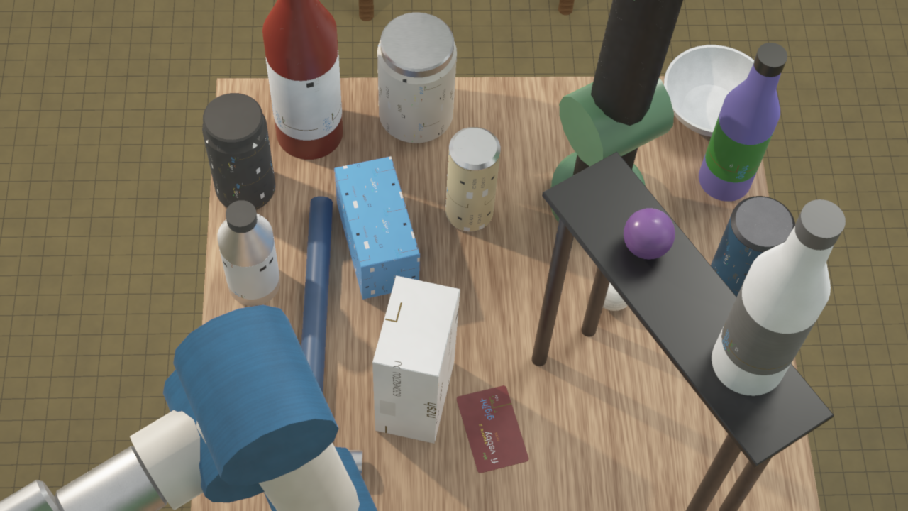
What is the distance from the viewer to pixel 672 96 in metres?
1.623

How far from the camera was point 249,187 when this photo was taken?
4.929 ft

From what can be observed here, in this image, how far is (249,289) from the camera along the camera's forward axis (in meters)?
1.463

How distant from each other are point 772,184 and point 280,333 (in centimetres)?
174.6

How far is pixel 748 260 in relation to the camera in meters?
1.434

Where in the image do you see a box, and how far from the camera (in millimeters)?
(415, 358), 1288 millimeters

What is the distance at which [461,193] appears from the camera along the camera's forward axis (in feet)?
4.849

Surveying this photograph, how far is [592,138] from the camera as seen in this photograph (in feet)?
4.564

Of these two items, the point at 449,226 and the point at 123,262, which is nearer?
the point at 449,226

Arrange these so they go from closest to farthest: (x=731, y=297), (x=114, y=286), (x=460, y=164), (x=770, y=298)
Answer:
(x=770, y=298) < (x=731, y=297) < (x=460, y=164) < (x=114, y=286)

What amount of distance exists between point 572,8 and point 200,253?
2.794 feet

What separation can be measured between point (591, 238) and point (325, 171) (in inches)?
18.39

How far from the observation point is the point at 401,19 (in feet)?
4.959

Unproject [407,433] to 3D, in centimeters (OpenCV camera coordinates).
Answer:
(-4.7, 18.0, 141.9)

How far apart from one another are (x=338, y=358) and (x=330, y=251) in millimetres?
121

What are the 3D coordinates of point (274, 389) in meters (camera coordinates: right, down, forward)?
(-0.113, 0.085, 0.885)

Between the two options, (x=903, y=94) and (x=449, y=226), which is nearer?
(x=449, y=226)

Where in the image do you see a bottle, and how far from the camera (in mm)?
(744,128), 1457 mm

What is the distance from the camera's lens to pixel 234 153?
1.441m
